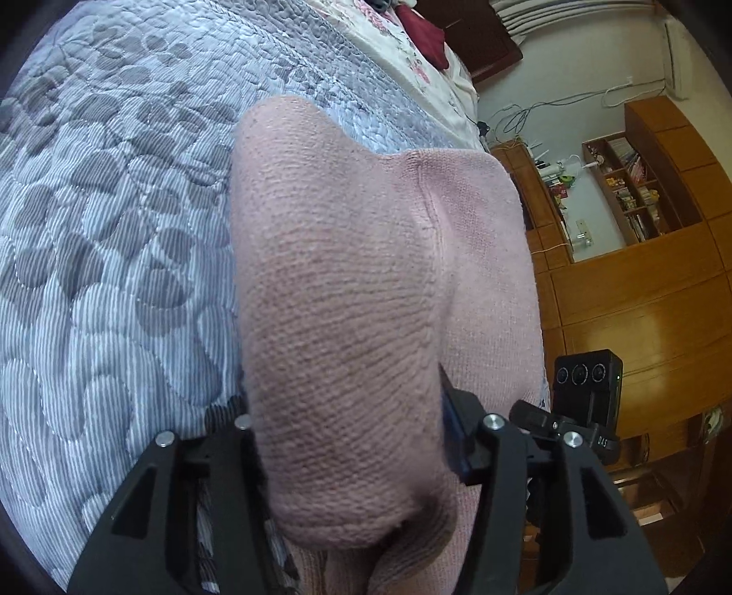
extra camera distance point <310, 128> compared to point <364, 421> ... 2.4 cm
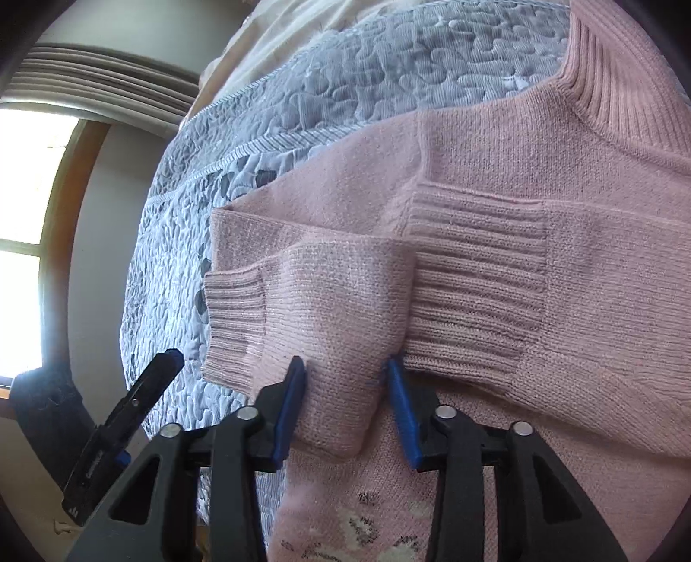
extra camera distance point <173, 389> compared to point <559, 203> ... 18.7 cm
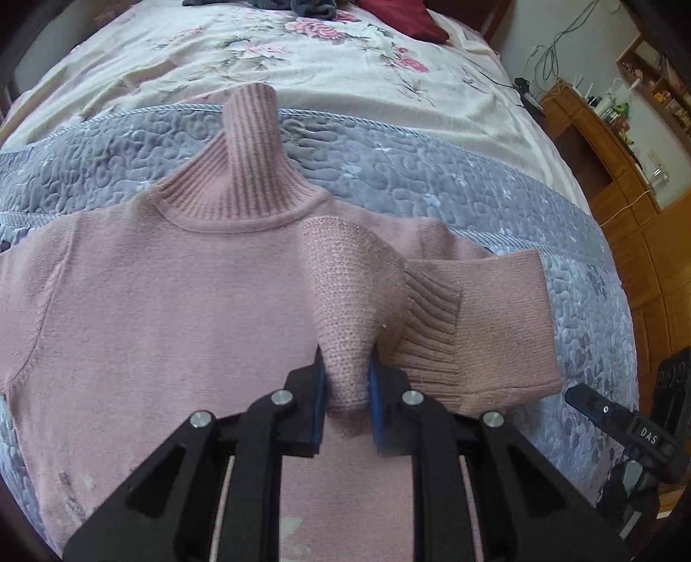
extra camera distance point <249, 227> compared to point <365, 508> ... 6.2 cm
